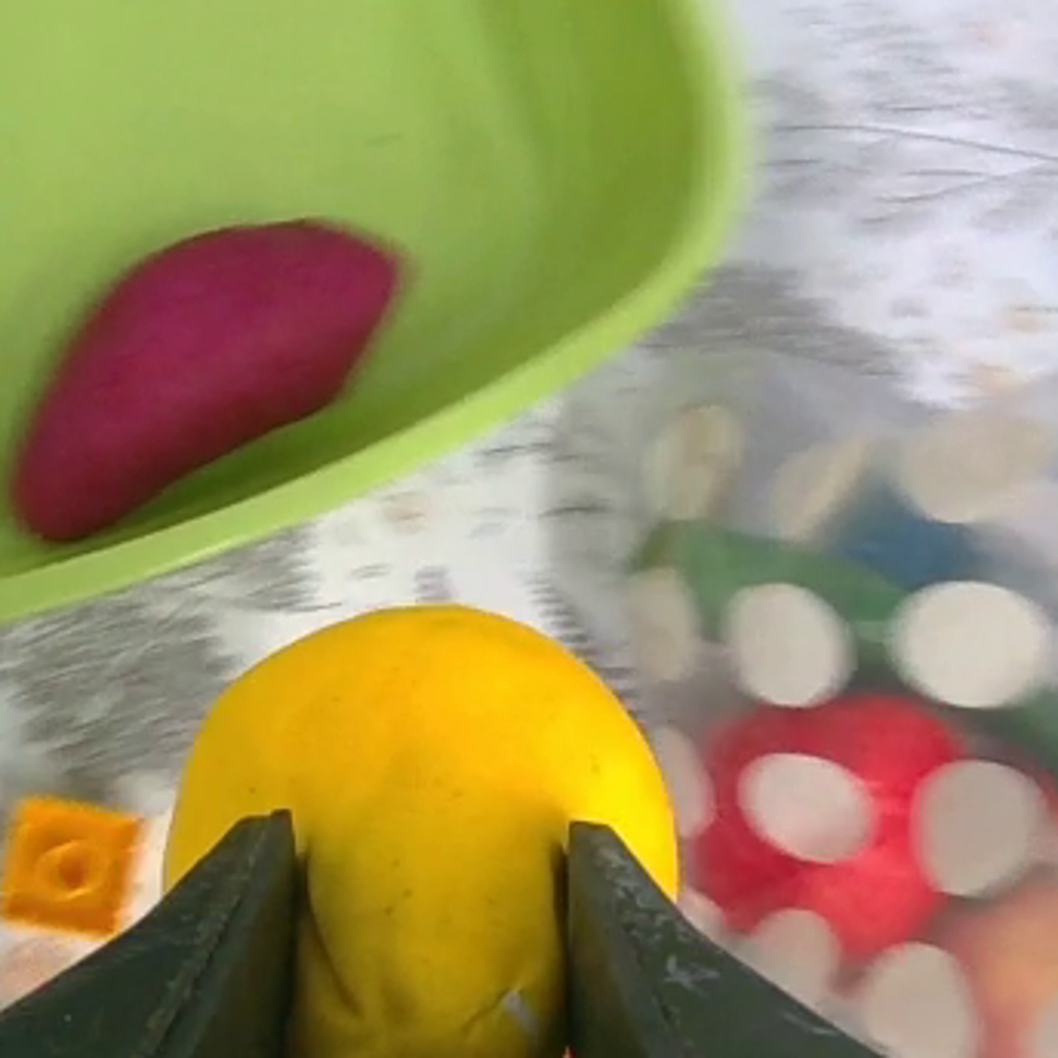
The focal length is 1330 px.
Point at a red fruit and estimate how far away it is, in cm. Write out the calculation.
Pixel: (216, 349)
Opposite edges: (20, 451), (387, 249)
Size in pixels = √((387 − 20)² + (451 − 249)²) = 419 px
True size ≈ 10.3 cm
Depth = focal length × true size / size in pixels = 1330 × 10.3 / 419 = 32.7 cm
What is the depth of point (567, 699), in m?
0.159
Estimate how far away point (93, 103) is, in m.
0.354
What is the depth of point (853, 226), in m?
0.419
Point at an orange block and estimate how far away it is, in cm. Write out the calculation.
Pixel: (72, 841)
Opposite edges: (55, 930), (79, 803)
Size in pixels = √((79 − 55)² + (930 − 803)²) = 129 px
True size ≈ 3.2 cm
Depth = focal length × true size / size in pixels = 1330 × 3.2 / 129 = 33.0 cm
